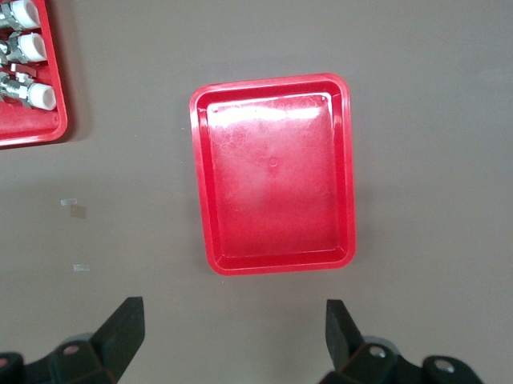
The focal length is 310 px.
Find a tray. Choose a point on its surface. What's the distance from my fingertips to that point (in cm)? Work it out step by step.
Where the fingertips would meet: at (238, 306), depth ≈ 16.4 cm
Tray: at (274, 171), depth ≈ 55.3 cm
Forward = object depth - fingertip depth = 55.3 - 16.4 = 38.9 cm
Right of the fingertips ≈ 3.9 cm
Down from the fingertips ≈ -9.8 cm
Total distance = sqrt(forward^2 + right^2 + down^2) = sqrt(38.9^2 + 3.9^2 + (-9.8)^2) = 40.3 cm
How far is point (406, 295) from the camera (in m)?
0.578
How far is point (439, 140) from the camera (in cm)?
53.2
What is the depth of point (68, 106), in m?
0.551
